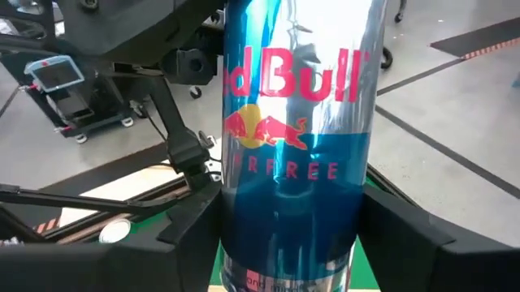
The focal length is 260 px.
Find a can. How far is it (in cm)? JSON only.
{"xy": [304, 44], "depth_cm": 7.3}
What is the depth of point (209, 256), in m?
0.085
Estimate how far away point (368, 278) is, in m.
0.453
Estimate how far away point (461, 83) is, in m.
2.298
